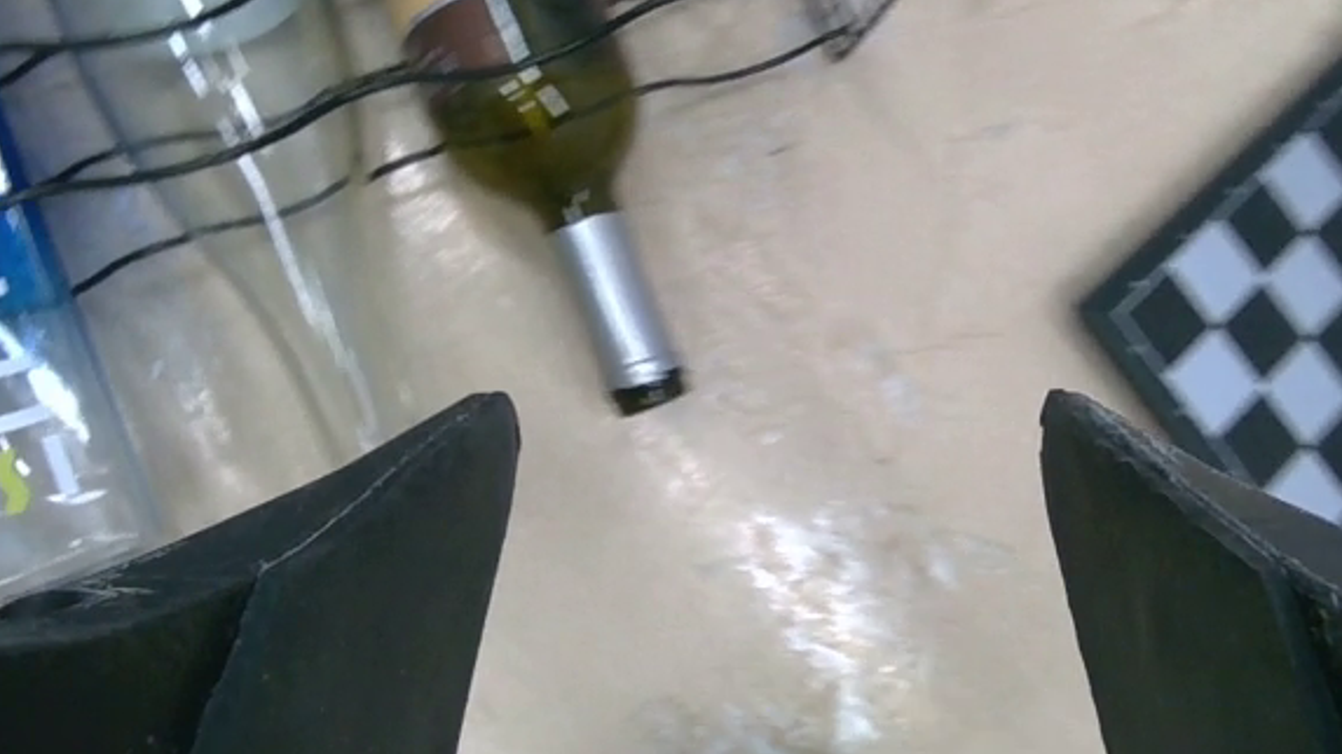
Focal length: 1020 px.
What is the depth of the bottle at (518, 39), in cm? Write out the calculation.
True size ≈ 6.0 cm
Opposite edges: (441, 72), (601, 4)
Size in pixels = √((601 − 441)² + (72 − 4)²) = 174 px
Distance from the camera = focal length × true size / size in pixels = 1020 × 6.0 / 174 = 35.2 cm
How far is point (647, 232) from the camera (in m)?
0.418
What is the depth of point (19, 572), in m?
0.282
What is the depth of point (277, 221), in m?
0.333
